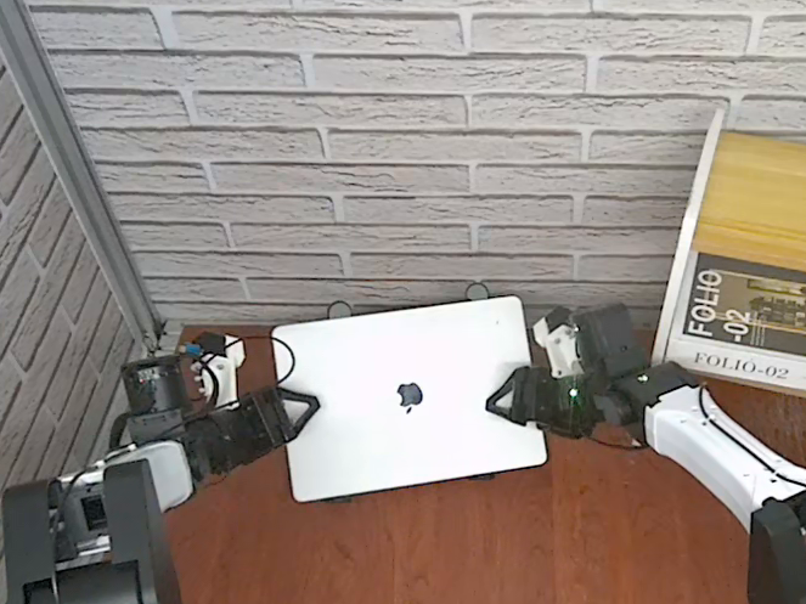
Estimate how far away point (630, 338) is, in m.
0.92
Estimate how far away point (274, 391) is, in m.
0.96
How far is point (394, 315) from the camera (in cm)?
107.3
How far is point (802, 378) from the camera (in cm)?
93.7
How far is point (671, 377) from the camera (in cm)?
87.1
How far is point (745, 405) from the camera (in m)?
1.15
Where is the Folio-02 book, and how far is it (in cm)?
(739, 320), 96.6 cm
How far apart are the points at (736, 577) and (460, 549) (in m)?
0.32
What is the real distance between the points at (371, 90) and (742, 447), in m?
0.58
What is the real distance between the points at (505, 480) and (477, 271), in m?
0.31
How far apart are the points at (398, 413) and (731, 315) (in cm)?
40.2
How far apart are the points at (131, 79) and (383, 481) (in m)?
0.53
